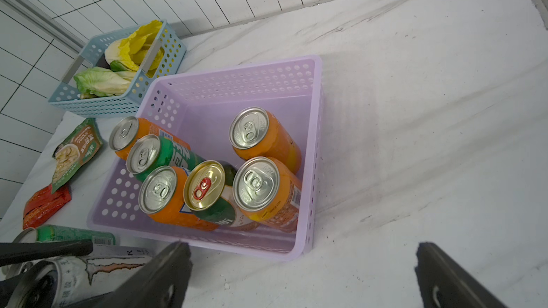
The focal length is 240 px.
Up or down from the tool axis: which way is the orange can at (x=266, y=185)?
Move down.

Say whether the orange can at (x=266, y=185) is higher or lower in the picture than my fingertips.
In the picture, the orange can at (x=266, y=185) appears higher than the fingertips.

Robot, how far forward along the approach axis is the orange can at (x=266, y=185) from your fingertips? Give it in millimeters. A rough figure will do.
Looks like 127 millimeters.

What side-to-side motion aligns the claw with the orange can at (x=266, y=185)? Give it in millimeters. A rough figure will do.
Close to 39 millimeters left.

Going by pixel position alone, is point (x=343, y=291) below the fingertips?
Yes.

